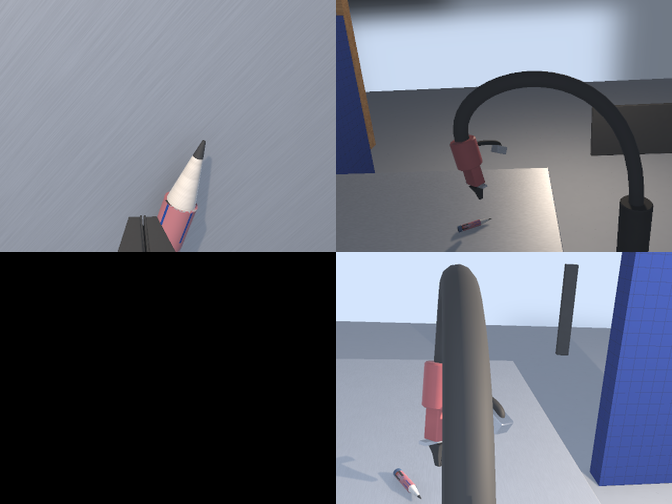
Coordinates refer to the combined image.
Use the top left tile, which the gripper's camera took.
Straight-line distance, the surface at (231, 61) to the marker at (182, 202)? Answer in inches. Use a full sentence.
The marker at (182, 202) lies at a distance from the surface at (231, 61) of about 2.7 in.
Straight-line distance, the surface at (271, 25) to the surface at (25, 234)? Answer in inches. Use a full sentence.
The surface at (25, 234) lies at a distance from the surface at (271, 25) of about 6.0 in.
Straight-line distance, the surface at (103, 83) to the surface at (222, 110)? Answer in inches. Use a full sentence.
The surface at (222, 110) lies at a distance from the surface at (103, 83) of about 2.4 in.
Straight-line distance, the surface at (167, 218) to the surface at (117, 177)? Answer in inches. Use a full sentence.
The surface at (117, 177) lies at a distance from the surface at (167, 218) of about 1.3 in.
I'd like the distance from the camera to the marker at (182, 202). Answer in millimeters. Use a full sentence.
From the lens, the marker at (182, 202) is about 191 mm away.
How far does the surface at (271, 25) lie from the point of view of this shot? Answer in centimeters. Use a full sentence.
The camera sees the surface at (271, 25) at a depth of 17.7 cm.
